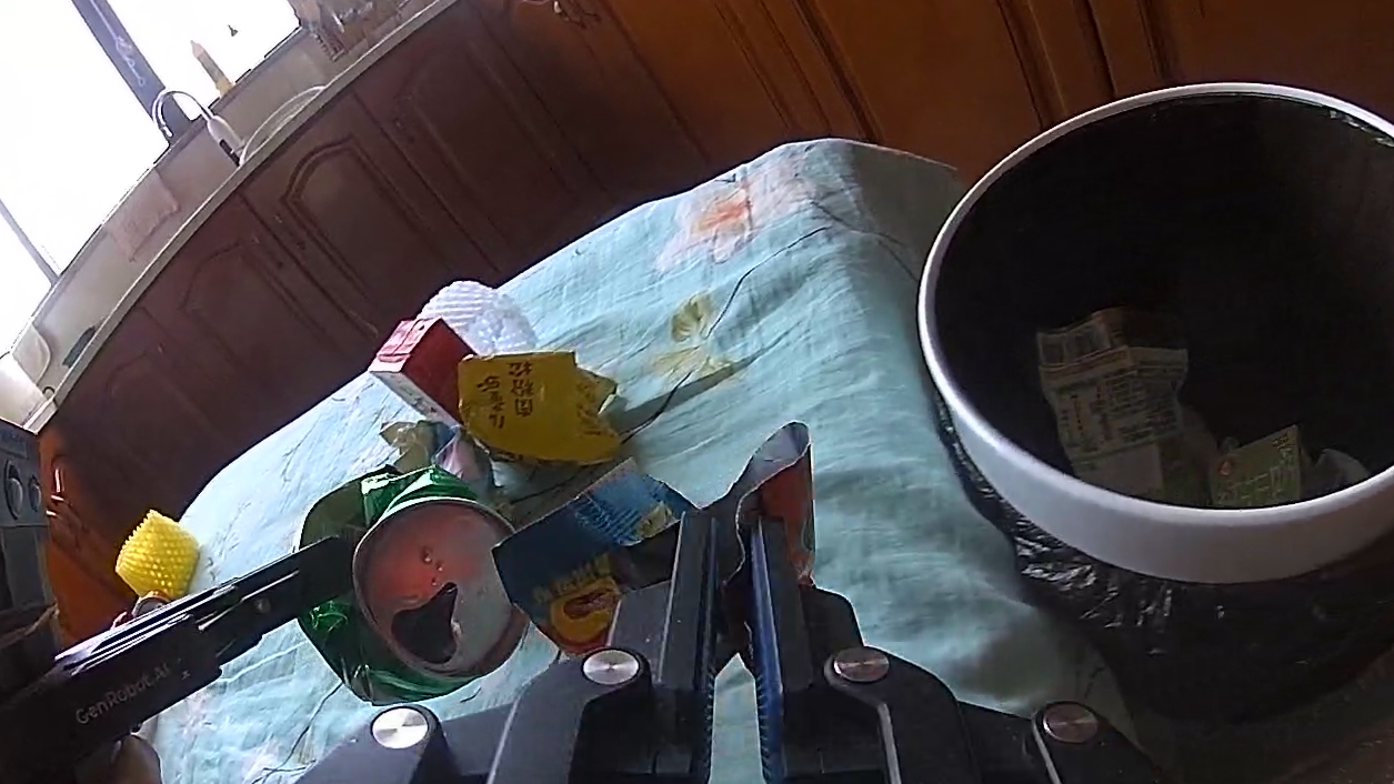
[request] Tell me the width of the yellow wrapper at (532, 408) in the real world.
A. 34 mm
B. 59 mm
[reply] B
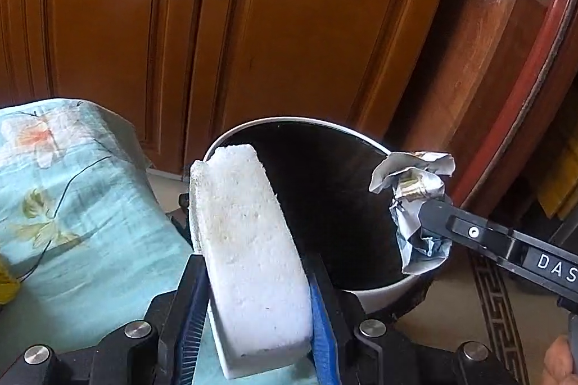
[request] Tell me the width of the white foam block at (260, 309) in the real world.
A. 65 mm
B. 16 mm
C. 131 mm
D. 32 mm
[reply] D
